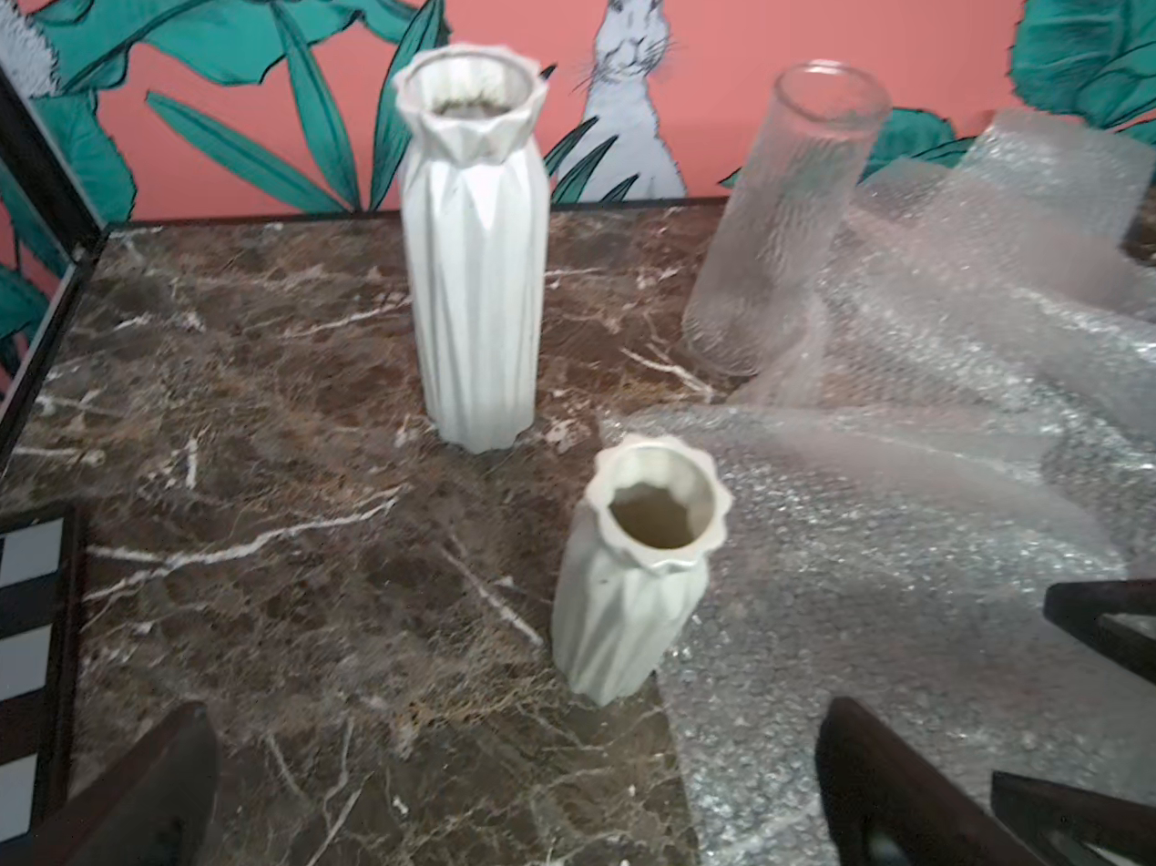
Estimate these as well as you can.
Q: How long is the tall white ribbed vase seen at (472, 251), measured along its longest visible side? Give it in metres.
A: 0.239
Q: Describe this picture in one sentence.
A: Two white ribbed vases and a clear textured glass one stand on a brown marbled surface beside bubble wrap, in front of a pink wall with green leaves and a white animal painted on it.
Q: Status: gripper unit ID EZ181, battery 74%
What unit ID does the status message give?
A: EZ181
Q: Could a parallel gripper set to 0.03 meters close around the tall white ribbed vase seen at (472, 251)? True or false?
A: false
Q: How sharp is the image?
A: It is a little soft and grainy, but the main objects are clear.
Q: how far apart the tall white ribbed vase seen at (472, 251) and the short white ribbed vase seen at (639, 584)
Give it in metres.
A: 0.165
